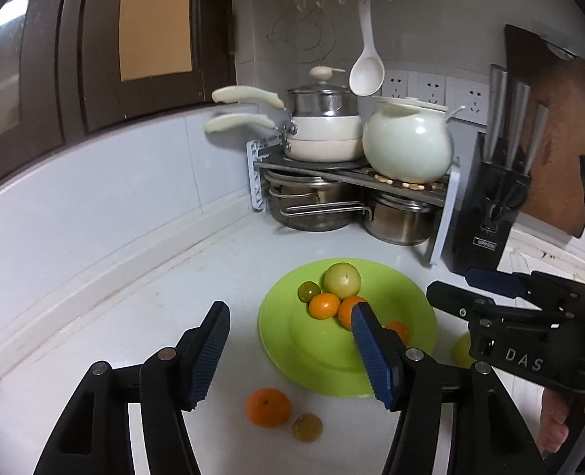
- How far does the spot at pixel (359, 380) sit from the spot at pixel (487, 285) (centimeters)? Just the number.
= 15.0
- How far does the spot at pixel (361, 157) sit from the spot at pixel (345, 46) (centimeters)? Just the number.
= 25.7
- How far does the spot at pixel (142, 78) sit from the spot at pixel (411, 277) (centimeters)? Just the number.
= 59.4
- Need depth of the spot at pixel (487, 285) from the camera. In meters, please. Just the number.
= 0.154
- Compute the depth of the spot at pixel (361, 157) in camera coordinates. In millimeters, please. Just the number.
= 438
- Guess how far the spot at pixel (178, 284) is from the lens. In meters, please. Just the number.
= 0.368
